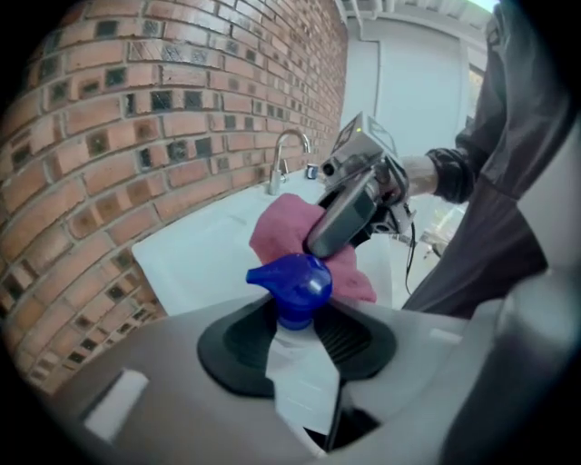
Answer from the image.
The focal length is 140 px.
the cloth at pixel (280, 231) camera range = 11.7 cm
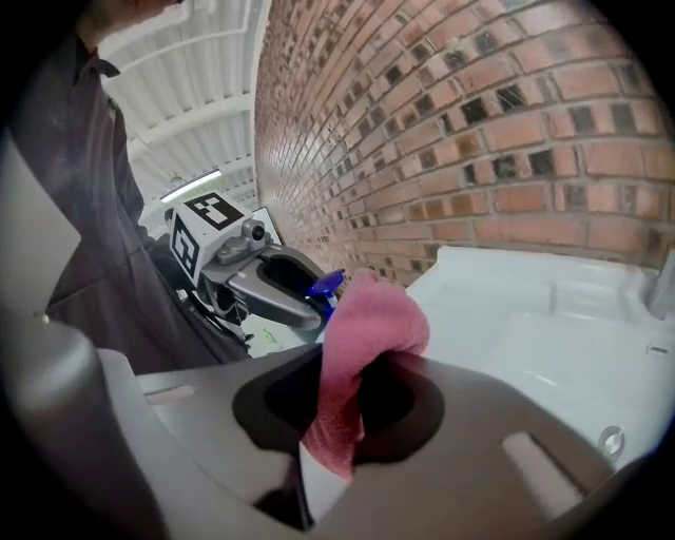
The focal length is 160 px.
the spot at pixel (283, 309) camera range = 13.4 cm
